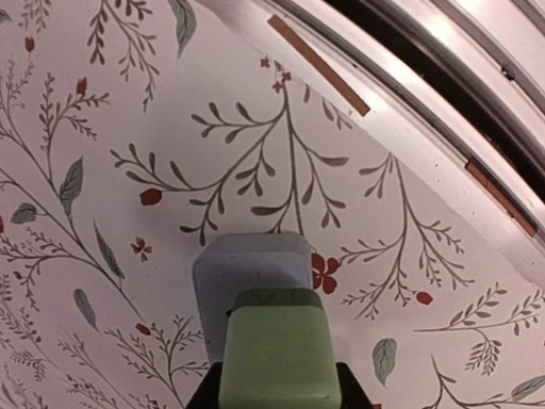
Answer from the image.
Depth of the spot at pixel (492, 166) from the viewer in cm? Round it. Use a full sentence.
The distance from the camera to the spot at pixel (492, 166) comes out to 15 cm.
Depth of the spot at pixel (360, 109) from the viewer in cm? Round it. Use a full sentence.
The distance from the camera to the spot at pixel (360, 109) comes out to 15 cm.
Depth of the spot at pixel (171, 372) from the viewer in cm? Round it. Use a full sentence.
The distance from the camera to the spot at pixel (171, 372) comes out to 18 cm.
